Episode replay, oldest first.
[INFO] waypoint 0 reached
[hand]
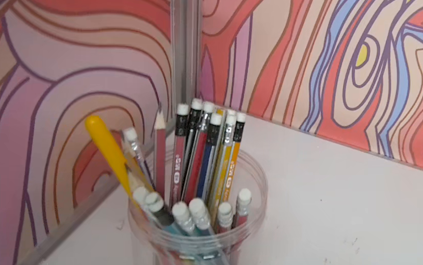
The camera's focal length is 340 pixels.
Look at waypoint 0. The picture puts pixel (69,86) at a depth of forty centimetres.
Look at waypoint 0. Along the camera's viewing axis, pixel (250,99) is fifty-eight centimetres out.
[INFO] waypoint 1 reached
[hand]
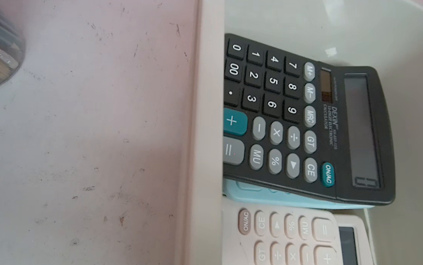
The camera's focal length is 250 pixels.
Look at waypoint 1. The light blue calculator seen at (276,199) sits twenty centimetres from the camera.
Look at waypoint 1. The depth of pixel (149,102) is twenty-five centimetres.
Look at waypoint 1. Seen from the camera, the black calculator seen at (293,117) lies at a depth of twenty centimetres.
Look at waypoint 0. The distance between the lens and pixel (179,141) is twenty-four centimetres.
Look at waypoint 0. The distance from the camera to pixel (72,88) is forty centimetres.
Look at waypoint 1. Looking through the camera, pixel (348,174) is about twenty centimetres away.
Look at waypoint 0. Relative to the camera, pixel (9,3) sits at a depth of thirty-one centimetres.
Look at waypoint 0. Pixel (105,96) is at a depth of forty-five centimetres.
